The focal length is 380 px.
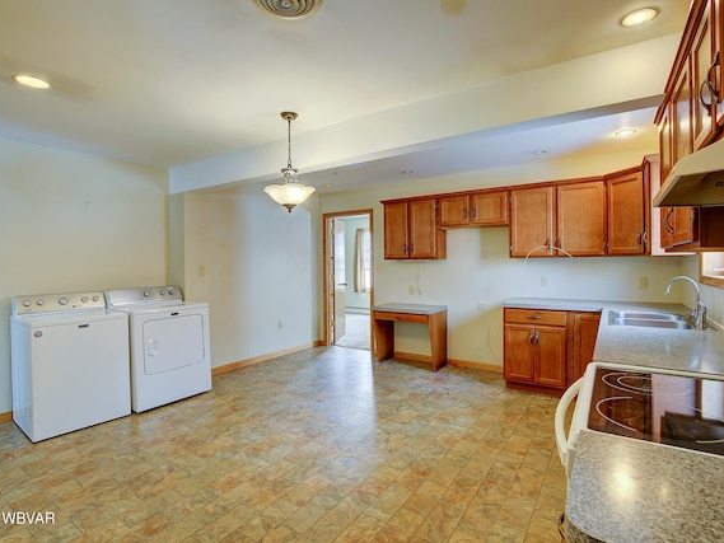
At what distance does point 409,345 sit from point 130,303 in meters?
3.35

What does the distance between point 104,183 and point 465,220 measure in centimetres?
391

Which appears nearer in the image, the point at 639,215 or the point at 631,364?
the point at 631,364

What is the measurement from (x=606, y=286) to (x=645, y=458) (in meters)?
3.66

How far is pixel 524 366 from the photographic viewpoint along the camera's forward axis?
3.81 m

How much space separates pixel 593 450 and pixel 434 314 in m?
3.70

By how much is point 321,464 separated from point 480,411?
1564 millimetres

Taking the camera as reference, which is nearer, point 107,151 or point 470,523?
point 470,523

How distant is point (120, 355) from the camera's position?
329 cm

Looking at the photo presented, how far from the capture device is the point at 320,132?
3119mm

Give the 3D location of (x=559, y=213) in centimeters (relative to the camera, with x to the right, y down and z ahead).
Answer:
(202, -60, 391)

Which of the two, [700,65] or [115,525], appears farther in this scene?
[115,525]

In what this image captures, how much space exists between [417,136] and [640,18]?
1.26 meters

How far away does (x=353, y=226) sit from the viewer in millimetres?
9740

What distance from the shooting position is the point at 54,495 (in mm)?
2175

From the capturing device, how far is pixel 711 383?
141 cm

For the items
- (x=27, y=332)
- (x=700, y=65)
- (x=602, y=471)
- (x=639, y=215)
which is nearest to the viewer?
(x=602, y=471)

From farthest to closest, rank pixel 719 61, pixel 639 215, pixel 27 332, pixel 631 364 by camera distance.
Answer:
pixel 639 215 → pixel 27 332 → pixel 631 364 → pixel 719 61

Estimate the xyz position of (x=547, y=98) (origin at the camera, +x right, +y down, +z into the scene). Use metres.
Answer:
(1.06, -0.99, 2.17)

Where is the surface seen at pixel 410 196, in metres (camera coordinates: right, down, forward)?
(0.64, -1.00, 5.03)

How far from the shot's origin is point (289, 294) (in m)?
5.57

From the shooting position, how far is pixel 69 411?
9.82ft

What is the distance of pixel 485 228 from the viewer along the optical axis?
461 cm
